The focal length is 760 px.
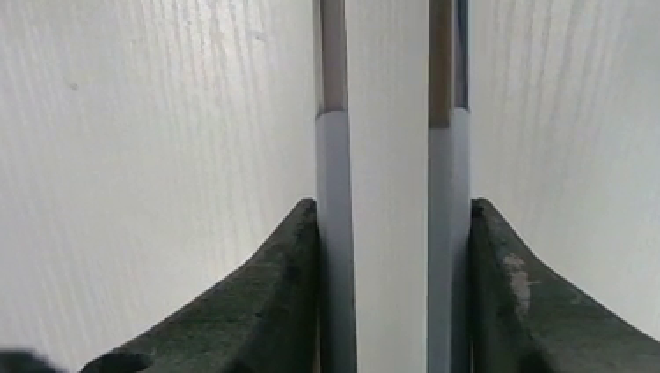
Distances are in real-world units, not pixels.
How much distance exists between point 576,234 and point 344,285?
0.190 m

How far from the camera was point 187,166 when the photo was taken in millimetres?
268

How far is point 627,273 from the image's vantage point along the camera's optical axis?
12.15 inches

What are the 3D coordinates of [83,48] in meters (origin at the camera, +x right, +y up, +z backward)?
(-0.075, 0.043, -0.240)

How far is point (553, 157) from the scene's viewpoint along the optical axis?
10.65 inches

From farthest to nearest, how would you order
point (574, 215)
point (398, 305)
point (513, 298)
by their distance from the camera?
point (398, 305) > point (574, 215) > point (513, 298)

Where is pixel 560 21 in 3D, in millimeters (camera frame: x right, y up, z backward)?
(75, 53, -237)

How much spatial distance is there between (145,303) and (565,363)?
25.7 cm

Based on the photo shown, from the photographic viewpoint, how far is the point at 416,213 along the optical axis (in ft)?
0.930

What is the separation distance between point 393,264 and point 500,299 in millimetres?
205

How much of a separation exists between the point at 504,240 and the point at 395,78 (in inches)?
5.54

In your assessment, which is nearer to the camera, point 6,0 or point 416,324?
point 6,0

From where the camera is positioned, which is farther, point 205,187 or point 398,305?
point 398,305

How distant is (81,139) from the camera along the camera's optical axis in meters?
0.260

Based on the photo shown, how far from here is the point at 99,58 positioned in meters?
0.242

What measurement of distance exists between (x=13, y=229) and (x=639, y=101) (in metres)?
0.226

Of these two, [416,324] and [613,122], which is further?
[416,324]

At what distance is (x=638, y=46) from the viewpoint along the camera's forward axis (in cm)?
24.3

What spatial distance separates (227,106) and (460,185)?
0.479 ft

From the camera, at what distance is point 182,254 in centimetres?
29.2

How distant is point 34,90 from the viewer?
24.8cm

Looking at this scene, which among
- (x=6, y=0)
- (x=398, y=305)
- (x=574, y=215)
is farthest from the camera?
(x=398, y=305)

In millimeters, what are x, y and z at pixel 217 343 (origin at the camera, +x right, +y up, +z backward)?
(-11, -16, -82)
